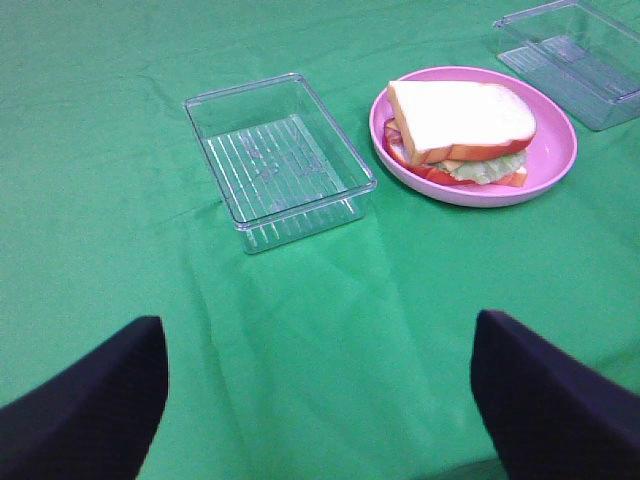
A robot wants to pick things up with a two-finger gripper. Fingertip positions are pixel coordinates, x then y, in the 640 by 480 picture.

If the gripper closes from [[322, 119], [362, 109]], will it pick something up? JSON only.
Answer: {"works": false, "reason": "finger_hits_object"}

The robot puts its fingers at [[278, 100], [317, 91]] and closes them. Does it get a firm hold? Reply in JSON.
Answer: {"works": false, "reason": "finger_hits_object"}

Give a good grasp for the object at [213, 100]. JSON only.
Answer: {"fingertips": [[307, 146], [347, 130]]}

